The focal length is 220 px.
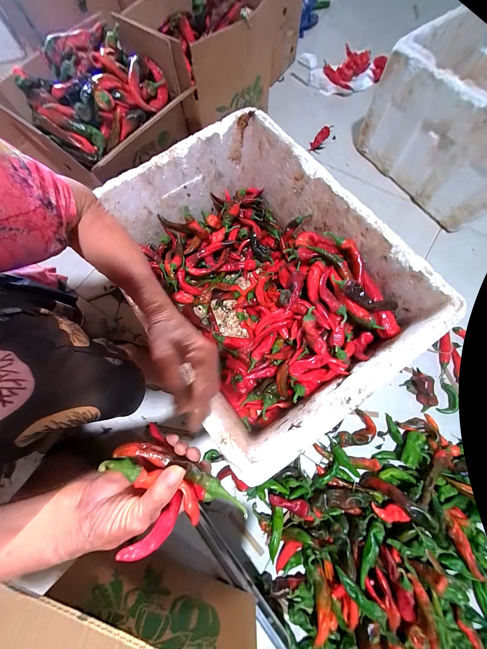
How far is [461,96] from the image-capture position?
550 millimetres

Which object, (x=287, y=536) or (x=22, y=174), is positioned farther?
(x=287, y=536)

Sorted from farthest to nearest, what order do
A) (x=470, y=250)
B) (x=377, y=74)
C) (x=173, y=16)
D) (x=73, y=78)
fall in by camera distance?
(x=377, y=74) → (x=470, y=250) → (x=173, y=16) → (x=73, y=78)

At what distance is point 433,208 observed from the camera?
689 mm

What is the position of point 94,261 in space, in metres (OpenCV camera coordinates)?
(-0.217, -0.092, 0.326)

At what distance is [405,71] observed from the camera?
0.605m

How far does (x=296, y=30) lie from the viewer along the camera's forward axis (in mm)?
849

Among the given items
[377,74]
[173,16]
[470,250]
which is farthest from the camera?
[377,74]

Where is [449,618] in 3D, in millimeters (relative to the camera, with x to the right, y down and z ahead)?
(390, 557, 425)

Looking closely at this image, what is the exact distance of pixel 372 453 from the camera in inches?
20.65

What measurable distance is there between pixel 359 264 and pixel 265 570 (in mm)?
662

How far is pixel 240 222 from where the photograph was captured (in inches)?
23.58

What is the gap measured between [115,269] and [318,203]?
418mm

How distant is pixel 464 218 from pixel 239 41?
75.1cm

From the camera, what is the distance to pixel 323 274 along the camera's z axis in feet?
1.467

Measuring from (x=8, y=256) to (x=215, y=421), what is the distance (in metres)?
0.294

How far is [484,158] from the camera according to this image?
0.537 metres

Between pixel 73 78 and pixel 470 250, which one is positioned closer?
pixel 73 78

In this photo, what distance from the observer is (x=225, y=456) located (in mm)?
307

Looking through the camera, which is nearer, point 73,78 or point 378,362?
point 378,362

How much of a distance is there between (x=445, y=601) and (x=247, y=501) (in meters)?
0.410

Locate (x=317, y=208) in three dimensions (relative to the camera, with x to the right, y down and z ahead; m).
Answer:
(0.161, -0.252, 0.485)

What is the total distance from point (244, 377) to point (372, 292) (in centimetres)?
31.4
